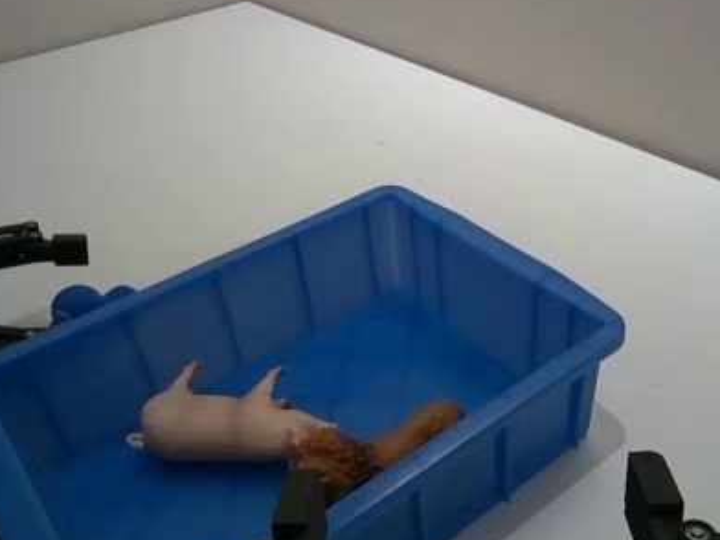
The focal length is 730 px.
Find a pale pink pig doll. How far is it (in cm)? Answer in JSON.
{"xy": [190, 425], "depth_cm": 34.0}
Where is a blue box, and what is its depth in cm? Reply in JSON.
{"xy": [390, 305], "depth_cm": 44.1}
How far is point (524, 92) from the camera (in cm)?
67.1
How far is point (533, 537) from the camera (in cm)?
31.9
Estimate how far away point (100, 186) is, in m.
0.579
